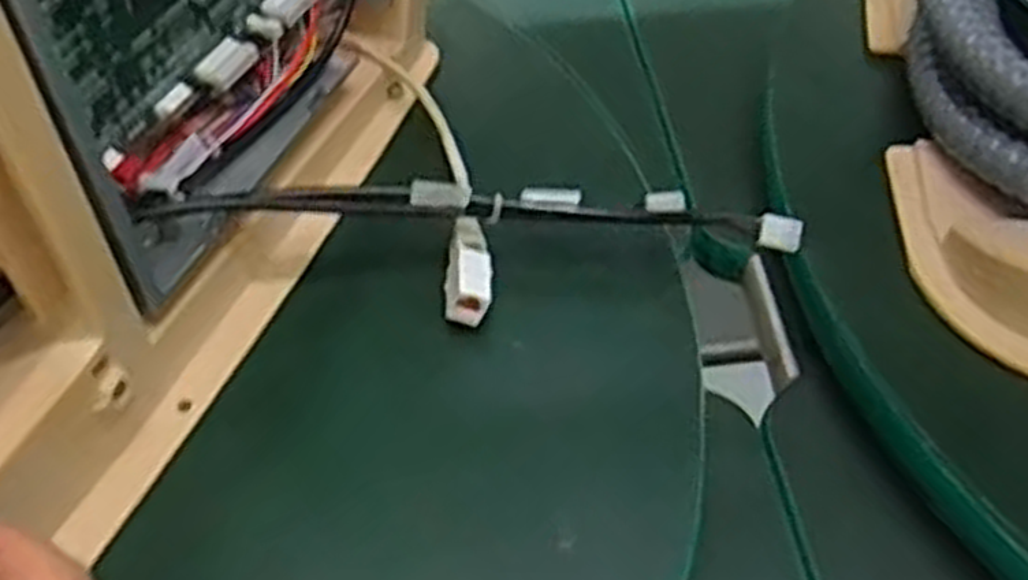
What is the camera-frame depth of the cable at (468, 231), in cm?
51.0
